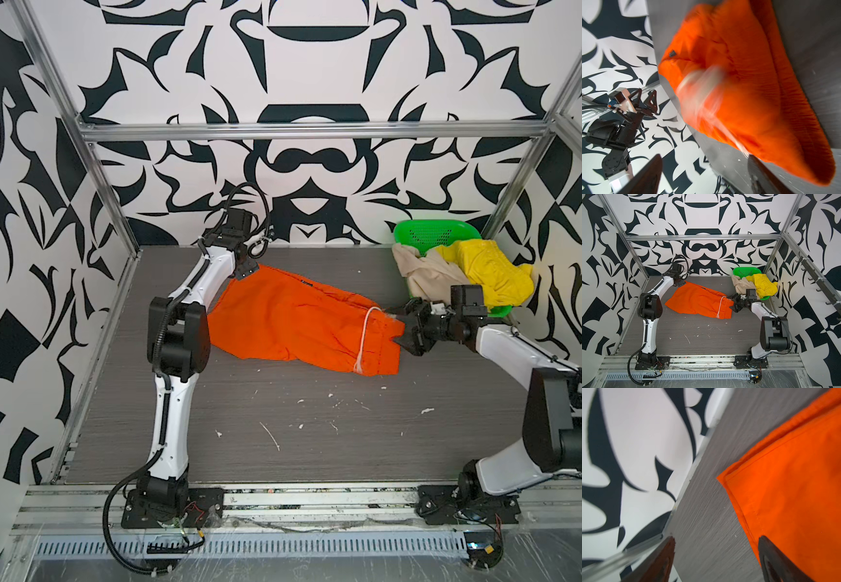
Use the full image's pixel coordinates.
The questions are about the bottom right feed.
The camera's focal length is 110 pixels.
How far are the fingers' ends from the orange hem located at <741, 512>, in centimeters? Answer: 11.3
